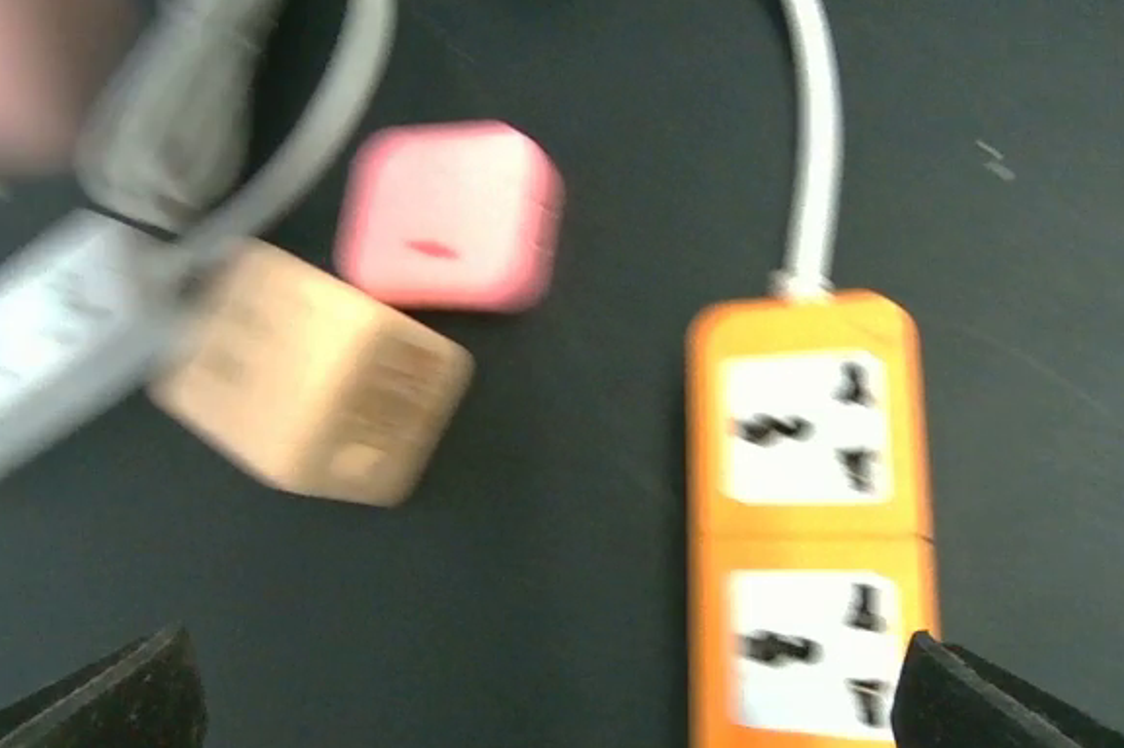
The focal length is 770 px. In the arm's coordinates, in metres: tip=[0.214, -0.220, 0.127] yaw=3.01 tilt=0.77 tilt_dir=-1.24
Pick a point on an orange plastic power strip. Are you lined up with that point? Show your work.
Orange plastic power strip: pixel (813, 593)
Where the gripper would land if it went straight down: (708, 644)
Error right in the image ≈ 0.023 m
Error up in the image ≈ 0.011 m
Image right, in the arm's axes = (cos(yaw), sin(yaw)) = (cos(3.01), sin(3.01)) = (-0.991, 0.131)
Image up, in the arm's axes = (-sin(yaw), cos(yaw)) = (-0.131, -0.991)
Move = error right × image right + error up × image up = 0.023 × (-0.991, 0.131) + 0.011 × (-0.131, -0.991) = (-0.024, -0.008) m
Goal = tip + move = (0.214, -0.220) + (-0.024, -0.008) = (0.190, -0.228) m
Length of the move = √((-0.024)² + (-0.008)²) = 0.025 m
Lined up (within 0.02 m)? 0.025 ≥ 0.02, so no
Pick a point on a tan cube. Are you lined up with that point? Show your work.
Tan cube: pixel (320, 388)
Where the gripper would land if it went straight down: (708, 644)
Error right in the image ≈ -0.092 m
Error up in the image ≈ 0.063 m
Image right, in the arm's axes = (cos(yaw), sin(yaw)) = (cos(3.01), sin(3.01)) = (-0.991, 0.131)
Image up, in the arm's axes = (-sin(yaw), cos(yaw)) = (-0.131, -0.991)
Move = error right × image right + error up × image up = -0.092 × (-0.991, 0.131) + 0.063 × (-0.131, -0.991) = (0.083, -0.074) m
Goal = tip + move = (0.214, -0.220) + (0.083, -0.074) = (0.297, -0.294) m
Length of the move = √(0.083² + (-0.074)²) = 0.111 m
Lined up (within 0.02 m)? 0.111 ≥ 0.02, so no
